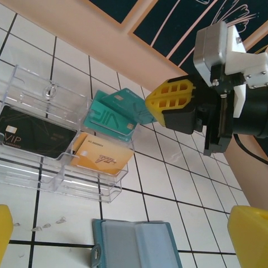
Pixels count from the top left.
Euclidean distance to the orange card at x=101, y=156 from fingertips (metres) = 0.234
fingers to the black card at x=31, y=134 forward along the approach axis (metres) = 0.175
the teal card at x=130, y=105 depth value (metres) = 0.313
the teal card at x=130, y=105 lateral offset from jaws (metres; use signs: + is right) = 0.016
